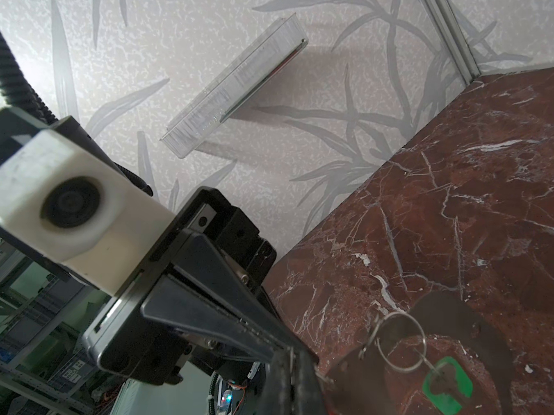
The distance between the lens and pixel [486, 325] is 11.3 inches.
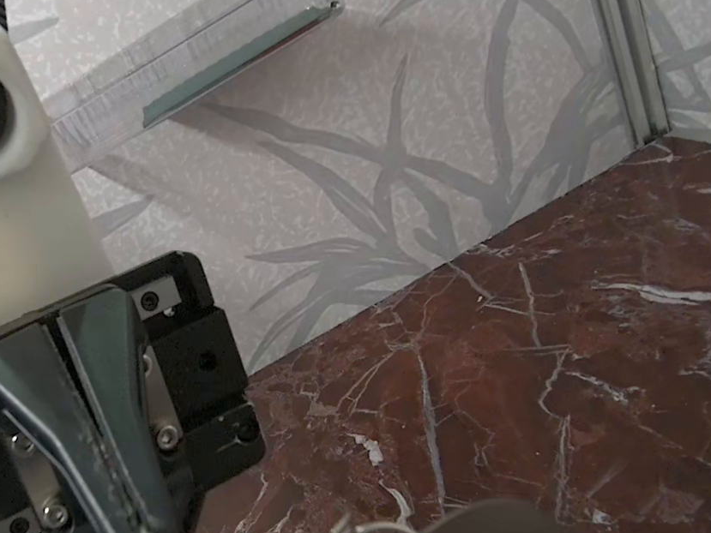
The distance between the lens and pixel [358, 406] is 24.7 inches.
